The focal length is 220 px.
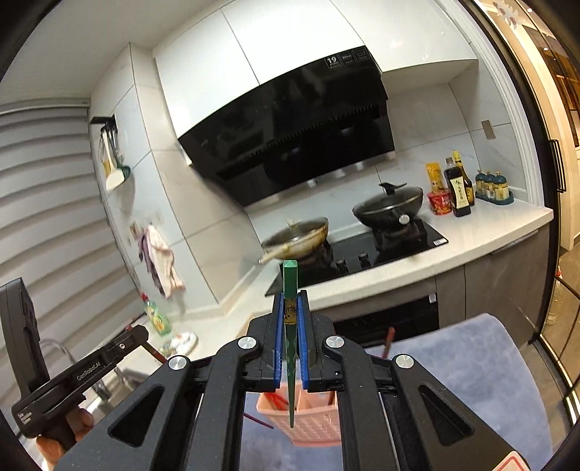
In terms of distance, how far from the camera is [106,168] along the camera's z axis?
70.5 cm

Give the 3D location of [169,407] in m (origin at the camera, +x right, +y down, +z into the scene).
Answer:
(-0.034, 0.046, 0.043)

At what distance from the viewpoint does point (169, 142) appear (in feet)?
2.732

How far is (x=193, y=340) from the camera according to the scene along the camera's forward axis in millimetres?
726

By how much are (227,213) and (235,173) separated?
0.710ft

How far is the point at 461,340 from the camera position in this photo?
360mm

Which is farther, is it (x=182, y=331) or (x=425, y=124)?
(x=425, y=124)

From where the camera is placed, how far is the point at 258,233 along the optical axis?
138.1 cm

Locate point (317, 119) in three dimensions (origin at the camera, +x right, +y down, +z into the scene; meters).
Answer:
(0.104, -0.494, 0.794)

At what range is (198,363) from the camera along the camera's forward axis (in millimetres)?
69

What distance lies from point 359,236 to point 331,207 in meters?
0.221

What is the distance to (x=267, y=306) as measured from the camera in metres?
0.834

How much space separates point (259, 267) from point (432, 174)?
1.093 meters

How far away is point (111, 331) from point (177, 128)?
102.9 cm

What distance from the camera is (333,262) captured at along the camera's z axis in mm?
970

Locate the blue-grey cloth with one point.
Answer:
(471, 362)

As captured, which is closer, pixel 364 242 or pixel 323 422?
pixel 323 422

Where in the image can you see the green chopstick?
(290, 326)

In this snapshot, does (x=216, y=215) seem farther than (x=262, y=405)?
Yes
